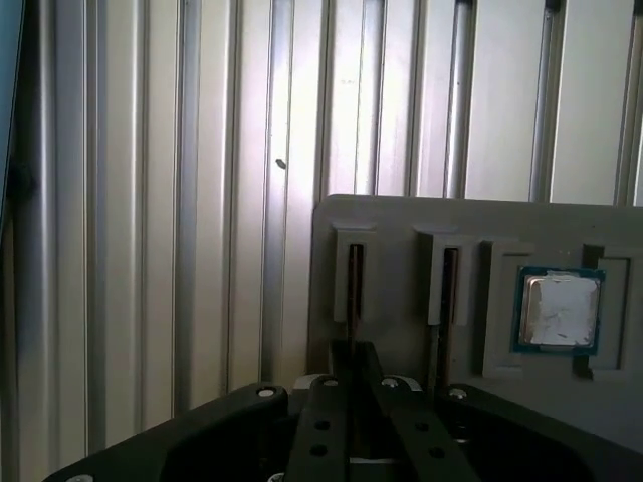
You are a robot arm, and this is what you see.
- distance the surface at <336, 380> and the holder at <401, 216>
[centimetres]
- about 7.7 cm
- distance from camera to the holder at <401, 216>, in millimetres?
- about 169 mm
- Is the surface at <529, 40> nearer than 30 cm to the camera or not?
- yes
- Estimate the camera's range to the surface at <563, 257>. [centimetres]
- about 16.9 cm
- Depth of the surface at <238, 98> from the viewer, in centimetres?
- about 17.3 cm
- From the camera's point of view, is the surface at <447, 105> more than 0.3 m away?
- no
